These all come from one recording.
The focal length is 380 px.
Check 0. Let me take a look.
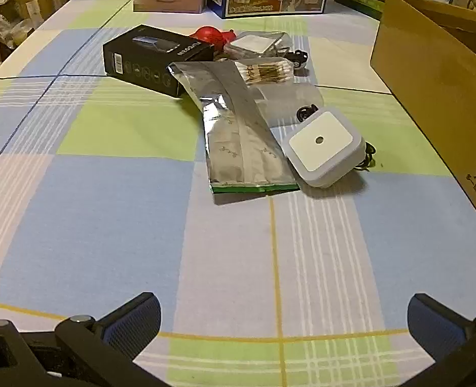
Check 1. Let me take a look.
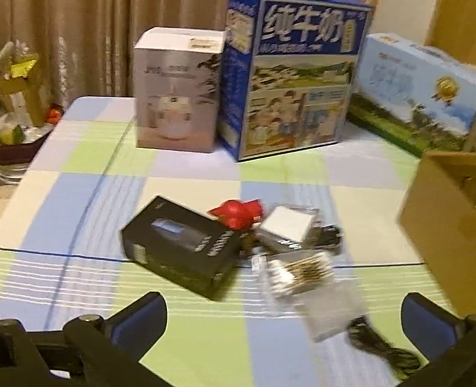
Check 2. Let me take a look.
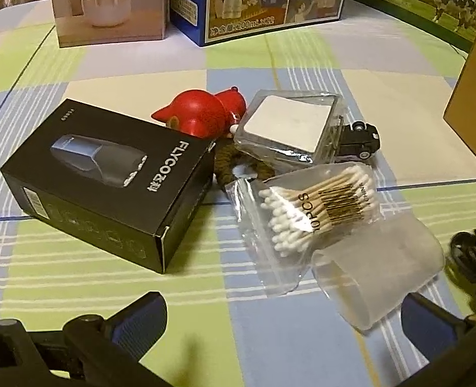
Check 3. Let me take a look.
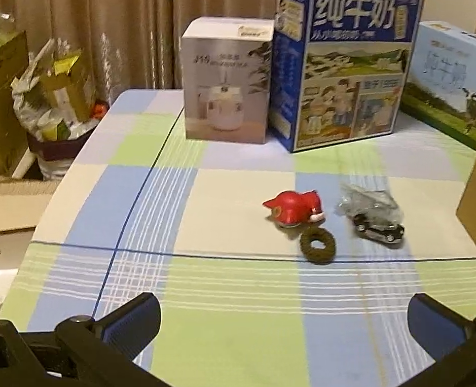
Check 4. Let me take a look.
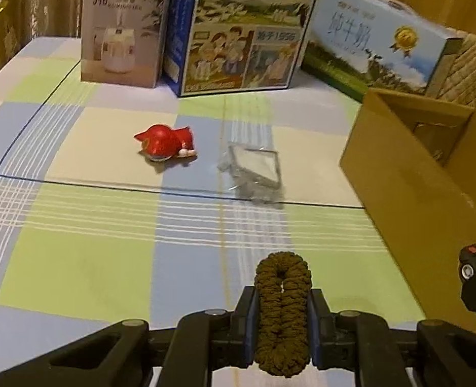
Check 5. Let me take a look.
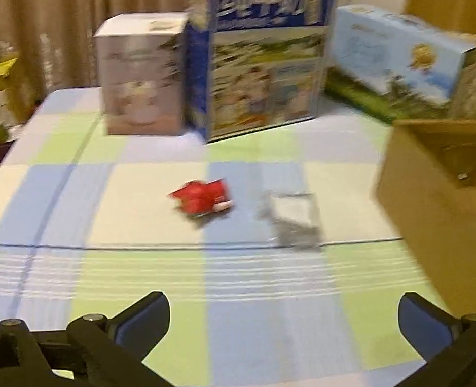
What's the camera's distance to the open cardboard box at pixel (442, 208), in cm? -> 36.7
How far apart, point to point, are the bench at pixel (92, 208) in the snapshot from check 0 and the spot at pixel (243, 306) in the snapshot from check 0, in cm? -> 15.6
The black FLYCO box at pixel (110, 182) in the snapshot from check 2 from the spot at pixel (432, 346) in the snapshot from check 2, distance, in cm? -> 18.3
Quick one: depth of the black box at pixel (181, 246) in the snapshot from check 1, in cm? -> 41.2
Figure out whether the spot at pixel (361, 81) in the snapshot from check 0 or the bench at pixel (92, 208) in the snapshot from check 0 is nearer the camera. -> bench at pixel (92, 208) in the snapshot from check 0
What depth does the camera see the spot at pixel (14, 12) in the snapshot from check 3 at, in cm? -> 137.0
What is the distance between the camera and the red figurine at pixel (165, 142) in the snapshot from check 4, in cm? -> 44.2
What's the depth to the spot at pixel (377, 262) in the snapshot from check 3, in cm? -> 42.3
